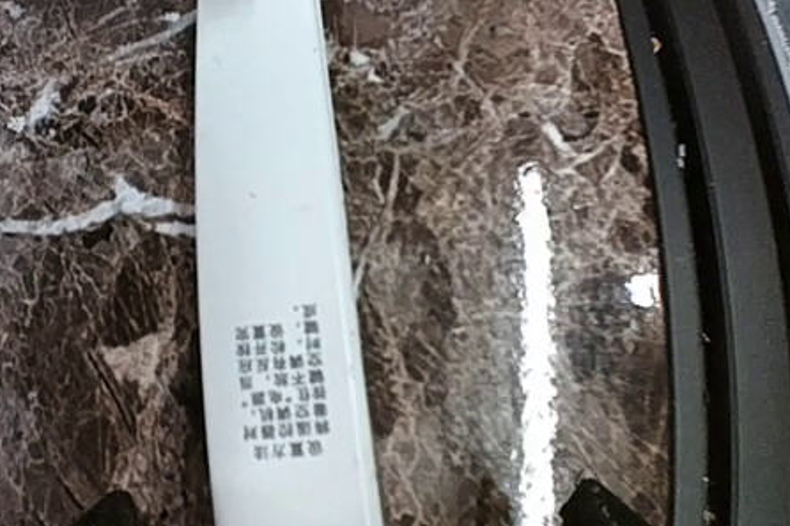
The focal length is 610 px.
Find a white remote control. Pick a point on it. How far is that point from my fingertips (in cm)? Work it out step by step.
Where the fingertips would meet: pixel (355, 522), depth ≈ 9.2 cm
White remote control: pixel (270, 181), depth ≈ 11.9 cm
Ahead = object depth - fingertip depth = 11.9 - 9.2 = 2.7 cm
Right of the fingertips ≈ -1.6 cm
Down from the fingertips ≈ -5.8 cm
Total distance = √(ahead² + right² + down²) = √(2.7² + (-1.6)² + (-5.8)²) = 6.6 cm
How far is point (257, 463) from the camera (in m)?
0.098
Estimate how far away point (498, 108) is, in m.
0.155
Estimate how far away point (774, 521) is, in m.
0.109
